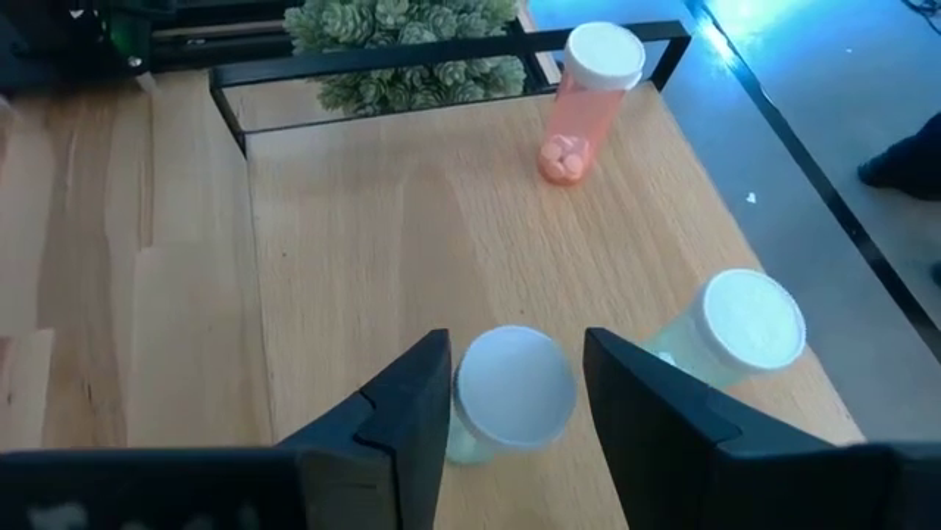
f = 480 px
I need to move sideways to line up with the white bottle near [732, 339], and the move is 50 mm right.
I need to move sideways to line up with the pink bottle near [606, 56], and the move is 32 mm right.
Looking down the gripper's axis, the fingertips are behind the pink bottle near [606, 56] by 77 mm.
The up/down move of the end effector in its own frame that lines it up with the pink bottle near [606, 56] is 65 mm up.
